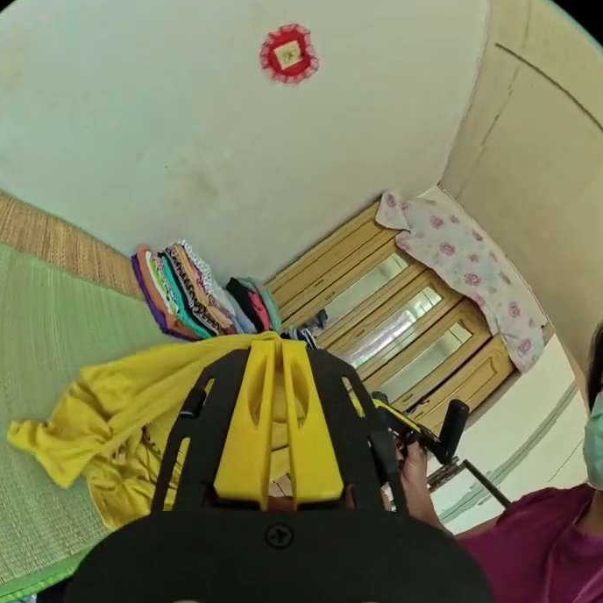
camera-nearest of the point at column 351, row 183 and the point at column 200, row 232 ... the point at column 200, row 232
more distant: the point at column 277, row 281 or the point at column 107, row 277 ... the point at column 277, row 281
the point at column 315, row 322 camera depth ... 7.5 ft
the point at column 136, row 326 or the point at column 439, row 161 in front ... the point at column 136, row 326
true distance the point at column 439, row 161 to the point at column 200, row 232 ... 10.0 ft
